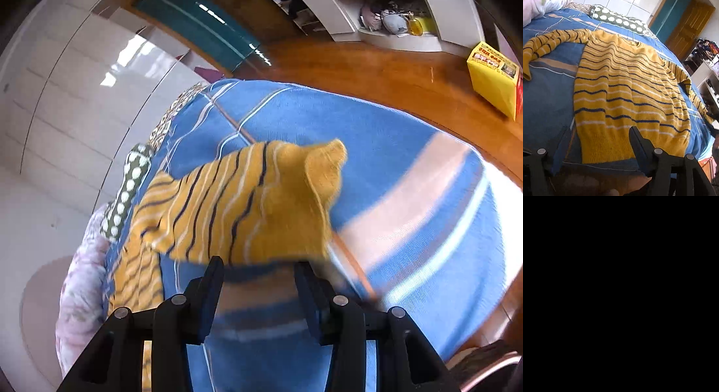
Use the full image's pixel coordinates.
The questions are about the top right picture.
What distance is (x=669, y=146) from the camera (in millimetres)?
238

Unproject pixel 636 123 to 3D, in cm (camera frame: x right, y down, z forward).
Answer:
(3.2, 5.1, 22.9)

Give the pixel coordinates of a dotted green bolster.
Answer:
[617, 19]

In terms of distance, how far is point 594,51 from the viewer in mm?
339

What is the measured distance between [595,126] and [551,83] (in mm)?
123

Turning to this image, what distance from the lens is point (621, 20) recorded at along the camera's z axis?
65.1 centimetres

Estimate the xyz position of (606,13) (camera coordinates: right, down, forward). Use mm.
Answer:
(-67, -537, 592)

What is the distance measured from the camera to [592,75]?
0.249 metres

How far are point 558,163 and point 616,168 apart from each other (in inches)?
6.64

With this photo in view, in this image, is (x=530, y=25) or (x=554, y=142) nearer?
(x=554, y=142)

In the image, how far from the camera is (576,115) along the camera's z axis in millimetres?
176

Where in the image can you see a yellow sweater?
[629,89]

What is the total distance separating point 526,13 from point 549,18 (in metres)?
0.185

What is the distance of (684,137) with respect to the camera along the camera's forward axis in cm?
27.0

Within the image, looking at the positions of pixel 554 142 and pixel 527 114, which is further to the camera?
pixel 527 114

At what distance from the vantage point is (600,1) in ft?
5.494

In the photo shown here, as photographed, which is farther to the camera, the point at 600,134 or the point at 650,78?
the point at 650,78

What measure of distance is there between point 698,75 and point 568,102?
2238mm

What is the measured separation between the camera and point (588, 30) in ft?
1.318
